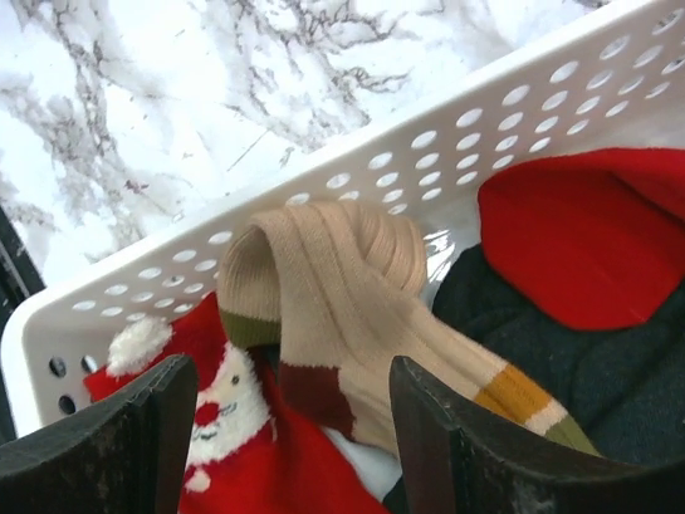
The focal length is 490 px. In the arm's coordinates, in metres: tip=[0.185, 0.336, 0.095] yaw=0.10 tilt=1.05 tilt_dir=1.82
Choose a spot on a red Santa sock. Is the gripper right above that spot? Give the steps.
Red Santa sock: at (275, 497)
Going straight down, the gripper lands at: (310, 372)
Gap right in the picture ≈ -0.025 m
Gap up in the picture ≈ -0.051 m
Picture right, in the arm's axes = (cos(yaw), sin(yaw)) = (cos(0.10), sin(0.10)) = (0.995, 0.100)
Picture up, in the arm's axes = (-sin(yaw), cos(yaw)) = (-0.100, 0.995)
Move = gap right × picture right + gap up × picture up = -0.025 × (0.995, 0.100) + (-0.051) × (-0.100, 0.995) = (-0.020, -0.053) m
New position = tip + move = (0.185, 0.336) + (-0.020, -0.053) = (0.165, 0.283) m
Distance to move = √((-0.020)² + (-0.053)²) = 0.057 m
Lined up (within 0.02 m)? 0.057 ≥ 0.02, so no
